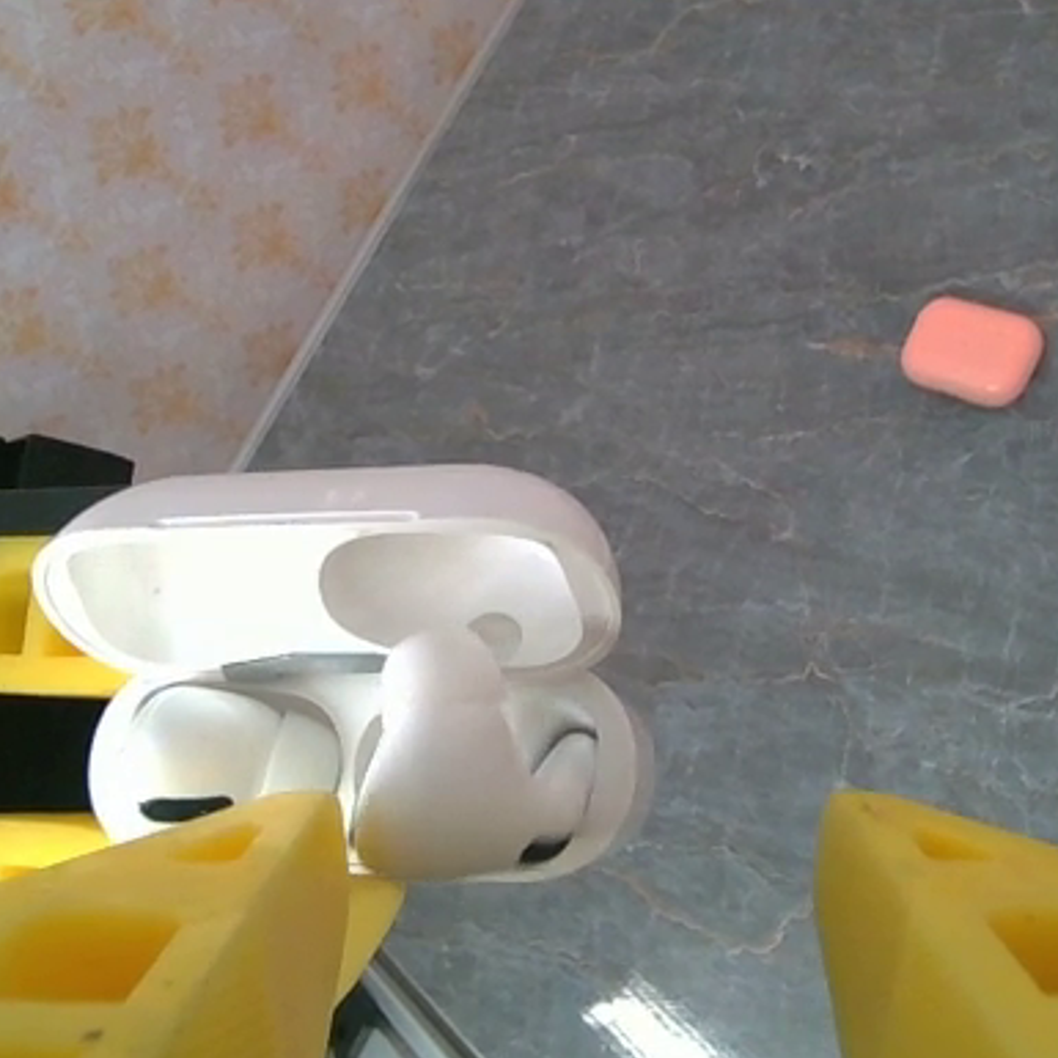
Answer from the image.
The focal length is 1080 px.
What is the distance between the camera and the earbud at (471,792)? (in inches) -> It's roughly 3.9 in from the lens.
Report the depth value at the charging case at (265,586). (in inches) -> Looks like 4.1 in.
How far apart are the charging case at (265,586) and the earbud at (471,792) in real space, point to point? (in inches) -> Around 1.1 in.
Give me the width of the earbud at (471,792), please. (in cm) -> That'd be about 2.2 cm.
